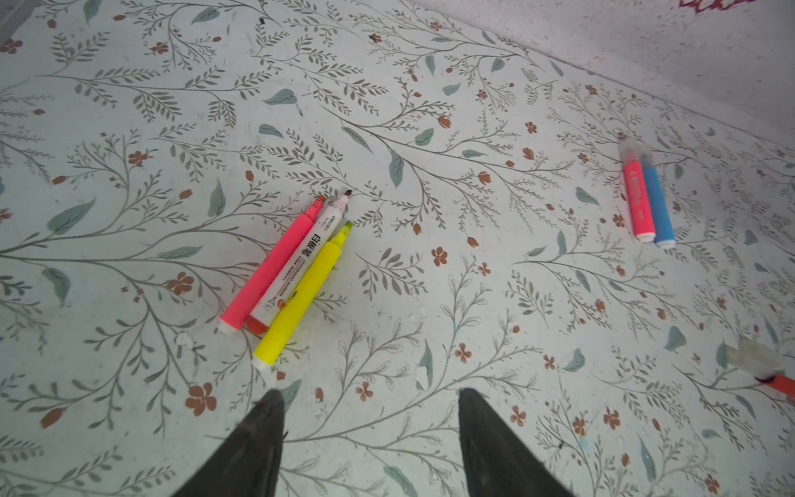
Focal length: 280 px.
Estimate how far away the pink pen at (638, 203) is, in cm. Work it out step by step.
Actual span ≈ 13.5 cm
Edge pixels: (627, 138), (646, 242)
Span in pixels = √((646 − 627)² + (242 − 138)²) = 106 px
Depth = focal length × actual span ÷ span in pixels = 280 × 13.5 ÷ 106 = 35.7 cm
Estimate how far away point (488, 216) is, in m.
0.283
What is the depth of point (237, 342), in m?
0.199
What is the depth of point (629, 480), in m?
0.228
